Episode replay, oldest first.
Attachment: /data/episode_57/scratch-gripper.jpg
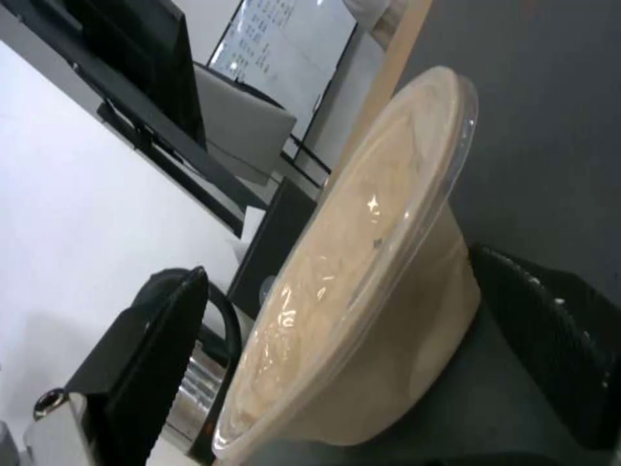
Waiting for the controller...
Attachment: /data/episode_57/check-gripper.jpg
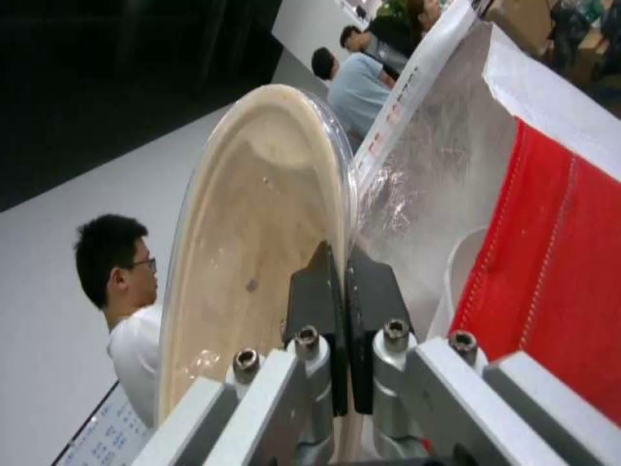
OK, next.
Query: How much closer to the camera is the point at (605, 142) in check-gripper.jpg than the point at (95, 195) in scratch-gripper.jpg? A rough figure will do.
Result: 437 millimetres
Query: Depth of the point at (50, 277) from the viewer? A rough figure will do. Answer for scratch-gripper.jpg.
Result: 620 millimetres
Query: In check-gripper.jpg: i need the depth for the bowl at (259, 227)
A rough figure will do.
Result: 202 millimetres
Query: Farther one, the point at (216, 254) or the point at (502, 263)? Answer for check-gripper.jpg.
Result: The point at (216, 254)
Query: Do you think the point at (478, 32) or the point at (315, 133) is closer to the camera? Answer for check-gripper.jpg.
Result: The point at (315, 133)
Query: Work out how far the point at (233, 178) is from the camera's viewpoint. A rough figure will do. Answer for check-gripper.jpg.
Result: 197 millimetres
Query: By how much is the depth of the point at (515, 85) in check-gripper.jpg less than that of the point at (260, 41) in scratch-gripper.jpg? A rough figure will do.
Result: 2697 millimetres
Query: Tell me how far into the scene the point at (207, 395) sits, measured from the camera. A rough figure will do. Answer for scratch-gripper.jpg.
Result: 551 millimetres
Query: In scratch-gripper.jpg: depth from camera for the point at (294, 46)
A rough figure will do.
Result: 2963 millimetres
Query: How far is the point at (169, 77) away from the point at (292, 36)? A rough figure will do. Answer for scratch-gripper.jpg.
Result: 2392 millimetres
